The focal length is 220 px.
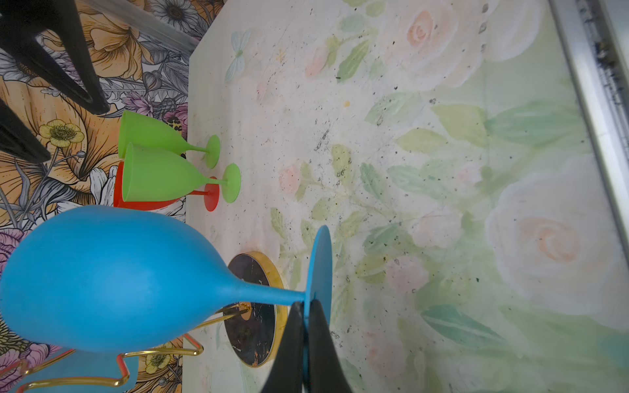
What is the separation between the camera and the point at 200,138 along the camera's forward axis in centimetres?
57.8

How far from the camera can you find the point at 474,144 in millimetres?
181

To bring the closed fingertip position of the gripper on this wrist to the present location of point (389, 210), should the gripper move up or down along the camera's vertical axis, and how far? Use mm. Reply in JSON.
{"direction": "up", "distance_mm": 31}

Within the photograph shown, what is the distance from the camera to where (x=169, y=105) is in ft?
2.196

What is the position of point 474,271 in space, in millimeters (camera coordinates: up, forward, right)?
(-61, 174, 133)

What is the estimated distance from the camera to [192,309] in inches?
3.85

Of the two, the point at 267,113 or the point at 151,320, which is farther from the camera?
the point at 267,113

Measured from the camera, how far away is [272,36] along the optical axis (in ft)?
1.273

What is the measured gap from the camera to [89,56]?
175 mm

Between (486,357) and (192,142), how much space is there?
2.221 feet

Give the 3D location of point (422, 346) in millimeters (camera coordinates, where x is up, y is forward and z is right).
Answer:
(-130, 195, 103)

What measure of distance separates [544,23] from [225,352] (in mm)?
575

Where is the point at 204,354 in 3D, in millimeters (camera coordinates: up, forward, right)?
(-331, 474, -218)

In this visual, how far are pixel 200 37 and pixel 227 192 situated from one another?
0.566m

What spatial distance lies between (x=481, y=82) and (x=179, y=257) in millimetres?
243

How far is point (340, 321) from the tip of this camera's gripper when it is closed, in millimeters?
187

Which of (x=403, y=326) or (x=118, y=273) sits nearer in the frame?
(x=118, y=273)

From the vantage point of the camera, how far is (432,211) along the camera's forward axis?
198 millimetres

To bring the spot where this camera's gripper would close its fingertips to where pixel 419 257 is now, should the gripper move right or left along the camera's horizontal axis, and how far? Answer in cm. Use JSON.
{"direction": "right", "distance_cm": 10.4}

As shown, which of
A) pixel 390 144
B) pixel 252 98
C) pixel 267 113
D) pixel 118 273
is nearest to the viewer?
pixel 118 273

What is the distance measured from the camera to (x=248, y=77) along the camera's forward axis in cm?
43.4

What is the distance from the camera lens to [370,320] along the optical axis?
0.229m

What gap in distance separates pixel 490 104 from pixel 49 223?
284 millimetres

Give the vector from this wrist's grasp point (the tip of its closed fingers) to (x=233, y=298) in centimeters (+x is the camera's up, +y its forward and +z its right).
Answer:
(0.3, 0.9, -3.4)

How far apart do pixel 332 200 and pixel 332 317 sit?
128 millimetres

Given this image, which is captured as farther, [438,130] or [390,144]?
[390,144]

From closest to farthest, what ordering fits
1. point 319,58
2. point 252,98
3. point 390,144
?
point 390,144 → point 319,58 → point 252,98
